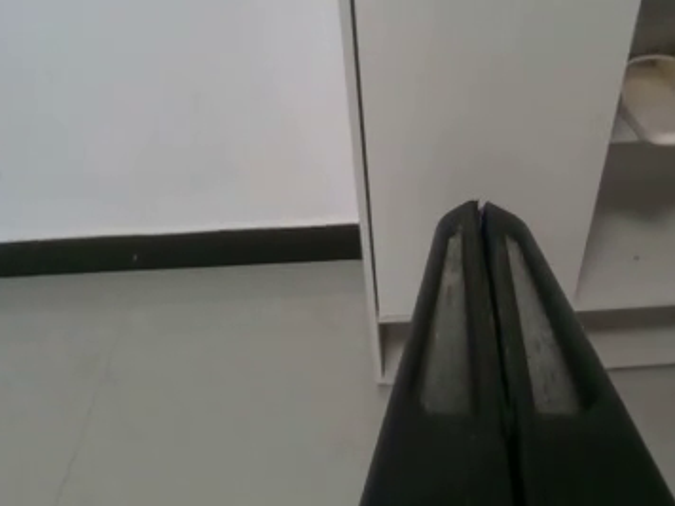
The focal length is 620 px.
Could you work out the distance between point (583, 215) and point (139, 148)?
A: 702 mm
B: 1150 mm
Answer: A
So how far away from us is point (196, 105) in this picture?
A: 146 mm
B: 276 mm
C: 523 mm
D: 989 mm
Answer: D
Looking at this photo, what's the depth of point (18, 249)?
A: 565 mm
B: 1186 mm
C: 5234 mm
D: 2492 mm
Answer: B
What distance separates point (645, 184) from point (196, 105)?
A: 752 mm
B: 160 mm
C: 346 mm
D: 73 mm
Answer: A
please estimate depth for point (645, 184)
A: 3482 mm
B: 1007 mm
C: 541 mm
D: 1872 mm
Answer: B
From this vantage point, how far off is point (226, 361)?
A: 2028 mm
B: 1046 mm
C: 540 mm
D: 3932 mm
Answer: B
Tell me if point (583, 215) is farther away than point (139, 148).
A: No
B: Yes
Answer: A
